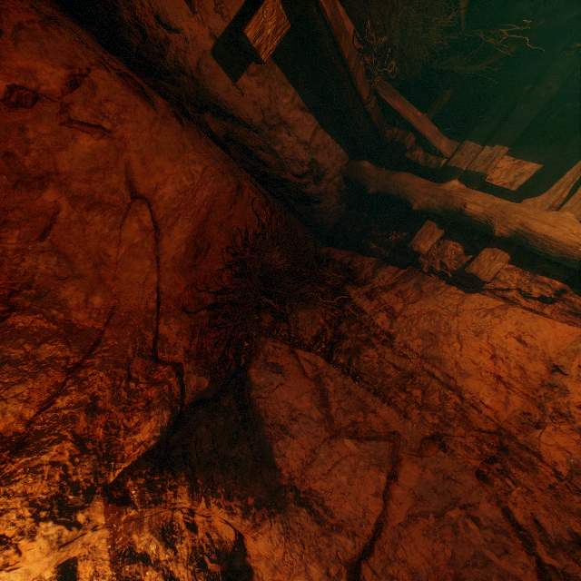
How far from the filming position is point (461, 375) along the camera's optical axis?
115 inches

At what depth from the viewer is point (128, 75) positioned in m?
2.52

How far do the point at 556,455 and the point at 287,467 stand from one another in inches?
105

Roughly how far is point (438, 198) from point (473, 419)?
2252 mm

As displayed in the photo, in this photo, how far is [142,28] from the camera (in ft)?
8.18

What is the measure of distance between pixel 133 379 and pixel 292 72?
361 centimetres

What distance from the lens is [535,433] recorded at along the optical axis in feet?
8.21

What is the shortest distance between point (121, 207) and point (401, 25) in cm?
383

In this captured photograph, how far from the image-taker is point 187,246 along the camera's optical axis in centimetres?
304

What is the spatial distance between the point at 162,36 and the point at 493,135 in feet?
12.2

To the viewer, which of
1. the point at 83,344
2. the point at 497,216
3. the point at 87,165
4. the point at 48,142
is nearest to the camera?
the point at 48,142

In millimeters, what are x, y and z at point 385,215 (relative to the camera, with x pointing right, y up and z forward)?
(1380, 1090, 4227)

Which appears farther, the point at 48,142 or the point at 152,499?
the point at 152,499

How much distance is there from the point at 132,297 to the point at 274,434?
2445mm

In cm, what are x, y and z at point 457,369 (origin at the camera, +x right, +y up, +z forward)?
(170, -81, 296)

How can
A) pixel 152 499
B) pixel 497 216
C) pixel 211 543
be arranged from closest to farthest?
pixel 497 216
pixel 152 499
pixel 211 543

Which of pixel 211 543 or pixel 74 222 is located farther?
pixel 211 543

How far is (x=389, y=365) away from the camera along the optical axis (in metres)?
3.33

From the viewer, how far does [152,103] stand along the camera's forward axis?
2674 mm

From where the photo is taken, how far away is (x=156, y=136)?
2662mm

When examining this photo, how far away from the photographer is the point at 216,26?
261 cm

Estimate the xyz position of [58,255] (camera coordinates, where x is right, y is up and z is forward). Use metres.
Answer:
(-1.83, 0.28, 2.29)

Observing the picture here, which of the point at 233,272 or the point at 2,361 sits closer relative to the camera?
the point at 2,361
